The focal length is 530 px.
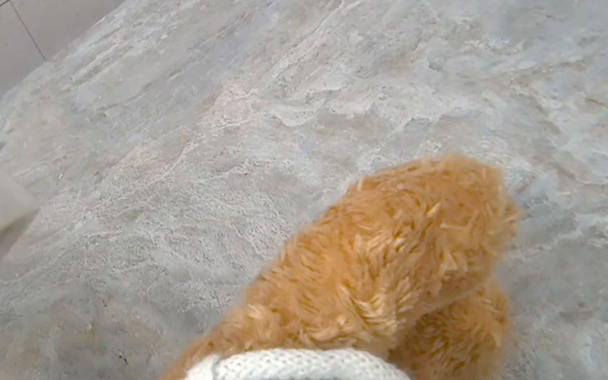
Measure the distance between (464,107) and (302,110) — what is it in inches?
4.98

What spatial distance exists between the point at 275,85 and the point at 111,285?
217 millimetres

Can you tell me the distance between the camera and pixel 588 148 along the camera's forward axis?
0.385 m

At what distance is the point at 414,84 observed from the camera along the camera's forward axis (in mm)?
451

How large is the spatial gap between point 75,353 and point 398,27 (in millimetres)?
372

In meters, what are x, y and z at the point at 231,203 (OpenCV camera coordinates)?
(-0.058, 0.012, 0.401)

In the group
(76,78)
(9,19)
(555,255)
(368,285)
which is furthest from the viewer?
(9,19)

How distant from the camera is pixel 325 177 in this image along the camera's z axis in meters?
0.403

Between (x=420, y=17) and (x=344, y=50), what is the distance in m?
0.074

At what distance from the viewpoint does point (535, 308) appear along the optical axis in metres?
0.320

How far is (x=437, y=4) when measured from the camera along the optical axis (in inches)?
20.10

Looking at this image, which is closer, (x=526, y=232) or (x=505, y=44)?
(x=526, y=232)

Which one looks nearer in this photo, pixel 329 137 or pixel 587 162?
pixel 587 162

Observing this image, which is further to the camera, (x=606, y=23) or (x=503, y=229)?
(x=606, y=23)

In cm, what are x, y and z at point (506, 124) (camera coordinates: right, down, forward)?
(14.3, -4.2, 40.9)

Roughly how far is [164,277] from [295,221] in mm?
101

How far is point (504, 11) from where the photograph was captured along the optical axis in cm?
48.9

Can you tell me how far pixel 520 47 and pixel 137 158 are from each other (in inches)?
12.86

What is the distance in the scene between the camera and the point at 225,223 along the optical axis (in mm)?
391

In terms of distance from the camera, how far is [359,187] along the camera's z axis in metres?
0.218

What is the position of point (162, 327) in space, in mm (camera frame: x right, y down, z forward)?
(-97, 87, 344)

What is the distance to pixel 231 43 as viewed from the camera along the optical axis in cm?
53.0

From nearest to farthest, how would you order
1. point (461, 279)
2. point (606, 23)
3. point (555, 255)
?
point (461, 279) → point (555, 255) → point (606, 23)
